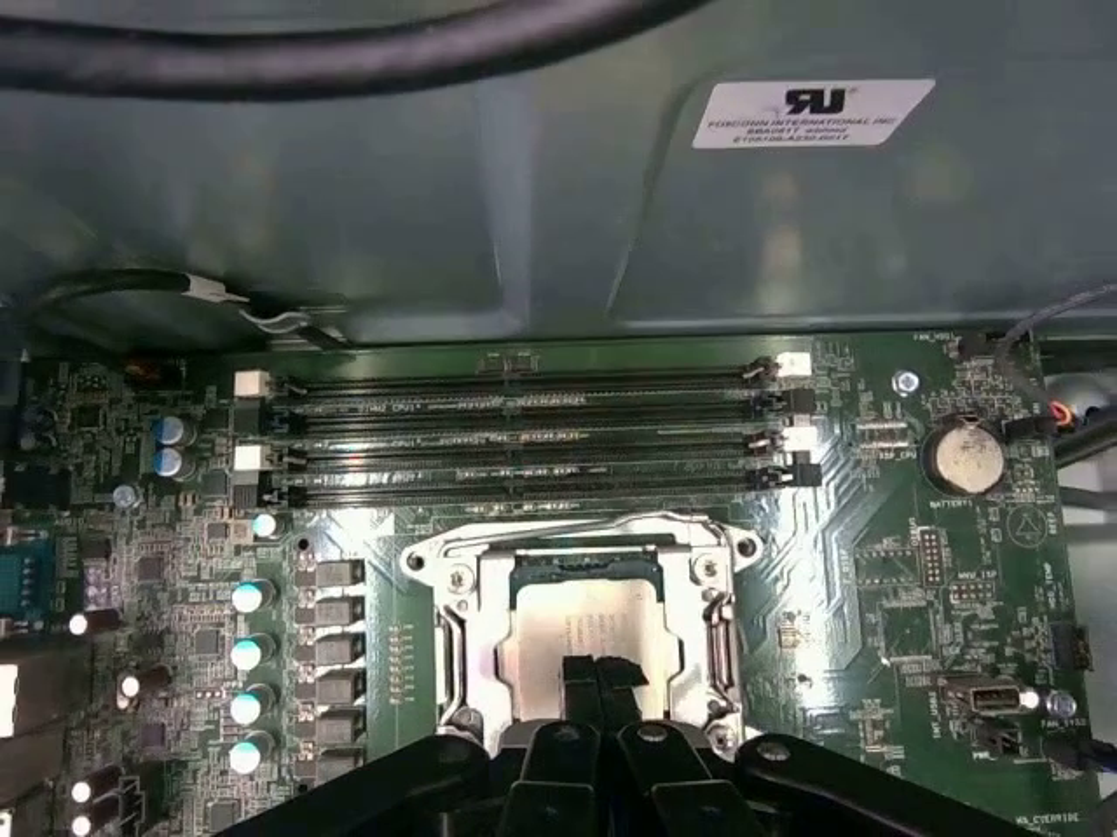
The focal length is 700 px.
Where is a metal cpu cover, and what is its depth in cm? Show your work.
Pixel: (501, 653)
Edge pixels: (439, 631), (734, 636)
Span in pixels = sqrt((734 - 439)^2 + (636 - 631)^2) = 295 px
Physical span ≈ 8.1 cm
Distance from the camera = focal length * physical span / span in pixels = 700 * 8.1 / 295 = 19.2 cm
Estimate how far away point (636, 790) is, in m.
0.10
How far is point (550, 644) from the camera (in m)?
0.19
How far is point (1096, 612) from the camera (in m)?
0.21
